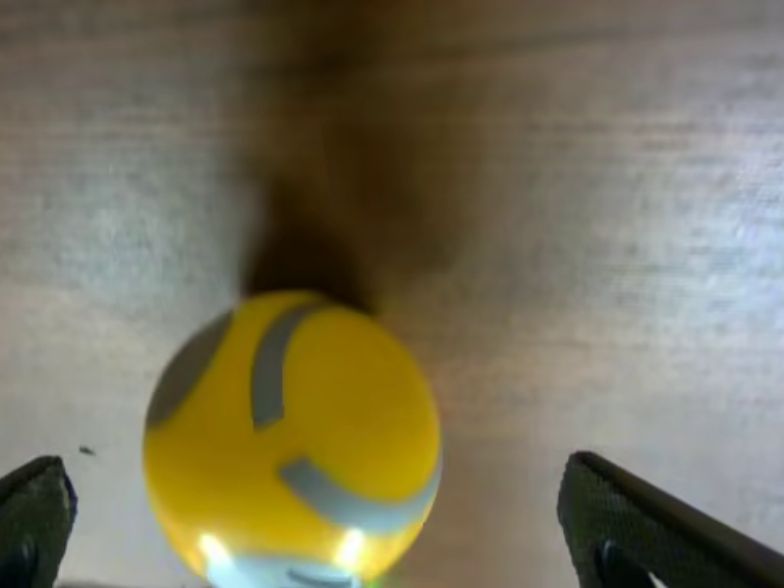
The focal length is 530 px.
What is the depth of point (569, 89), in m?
0.081
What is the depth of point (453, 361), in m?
0.128
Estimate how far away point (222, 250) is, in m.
0.114
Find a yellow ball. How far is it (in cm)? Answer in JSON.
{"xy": [294, 448], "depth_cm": 8.0}
